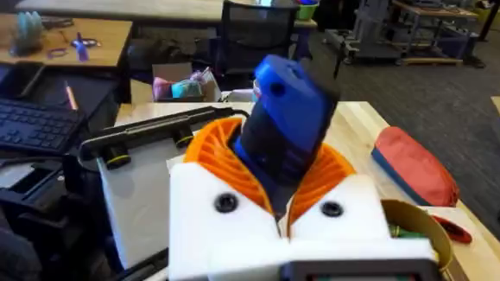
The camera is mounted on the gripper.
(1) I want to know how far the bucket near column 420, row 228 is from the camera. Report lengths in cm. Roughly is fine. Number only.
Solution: 53
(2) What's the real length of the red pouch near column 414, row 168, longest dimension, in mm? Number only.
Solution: 233
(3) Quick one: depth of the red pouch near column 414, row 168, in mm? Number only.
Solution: 703
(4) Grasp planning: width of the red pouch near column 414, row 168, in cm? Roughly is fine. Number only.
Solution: 10
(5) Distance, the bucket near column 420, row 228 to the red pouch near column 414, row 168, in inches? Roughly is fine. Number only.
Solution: 8
